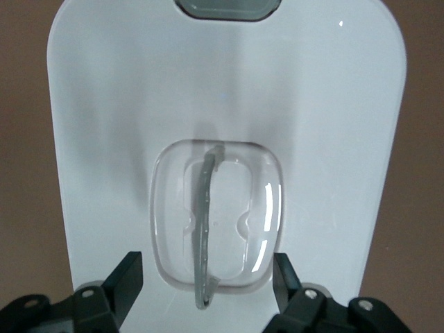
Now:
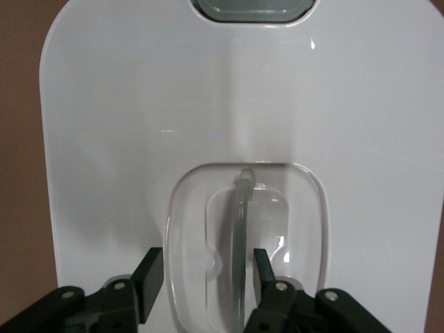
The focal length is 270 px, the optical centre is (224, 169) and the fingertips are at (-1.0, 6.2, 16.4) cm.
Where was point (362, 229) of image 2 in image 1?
[312, 200]
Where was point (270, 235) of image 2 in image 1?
[236, 200]
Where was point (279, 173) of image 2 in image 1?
[245, 150]
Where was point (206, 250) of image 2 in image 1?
[183, 210]
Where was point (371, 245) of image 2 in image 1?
[319, 214]
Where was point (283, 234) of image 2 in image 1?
[247, 201]
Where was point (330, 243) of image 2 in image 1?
[286, 210]
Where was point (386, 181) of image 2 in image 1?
[333, 161]
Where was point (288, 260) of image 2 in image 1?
[251, 223]
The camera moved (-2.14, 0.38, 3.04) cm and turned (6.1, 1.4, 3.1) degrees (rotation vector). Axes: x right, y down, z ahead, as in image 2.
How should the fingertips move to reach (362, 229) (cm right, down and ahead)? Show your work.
Same point in image 1: (312, 200)
Lens distortion: small
With the camera's turn undone = (312, 200) rotated by (-6.1, -1.4, -3.1) degrees = (309, 225)
Shift in x = 309 - 362 = -53 px
Pixels from centre = 309 - 224 = 85 px
Depth = (focal length * move right - pixels from centre * move ahead) / shift = (270 * (-2.14) - 85 * 3.04) / (-53) = (-577.8 - 258.4) / (-53) = -836.2 / (-53) = 15.8 cm
Right of the camera = (x - centre x) * depth / focal length = (362 - 224) * 15.8 / 270 = 8.1 cm
Down from the camera = (y - centre y) * depth / focal length = (229 - 169) * 15.8 / 270 = 3.5 cm
Offset = (right, down, depth) - fingertips = (8.1, 3.5, 15.8) - (-1.0, 6.2, 16.4) = (9.1, -2.7, -0.6) cm
Is that point where the fingertips would close? no
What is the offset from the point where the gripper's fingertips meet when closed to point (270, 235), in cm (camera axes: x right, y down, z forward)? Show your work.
Same point in image 1: (236, 200)
Lens distortion: small
With the camera's turn undone = (236, 200) rotated by (-6.1, -1.4, -3.1) degrees = (232, 229)
Shift in x = 232 - 270 = -38 px
Pixels from centre = 232 - 224 = 8 px
Depth = (focal length * move right - pixels from centre * move ahead) / shift = (270 * (-2.14) - 8 * 3.04) / (-38) = (-577.8 - 24.32) / (-38) = -602.12 / (-38) = 15.8 cm
Right of the camera = (x - centre x) * depth / focal length = (270 - 224) * 15.8 / 270 = 2.7 cm
Down from the camera = (y - centre y) * depth / focal length = (235 - 169) * 15.8 / 270 = 3.9 cm
Offset = (right, down, depth) - fingertips = (2.7, 3.9, 15.8) - (-1.0, 6.2, 16.4) = (3.7, -2.3, -0.6) cm
Is that point where the fingertips would close? no
